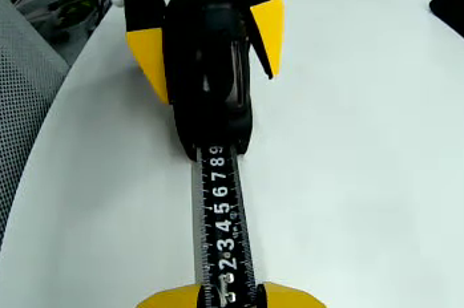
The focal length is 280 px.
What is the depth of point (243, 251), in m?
0.125
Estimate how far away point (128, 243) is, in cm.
14.1
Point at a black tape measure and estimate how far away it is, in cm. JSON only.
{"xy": [224, 236], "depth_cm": 12.9}
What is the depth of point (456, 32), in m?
0.303
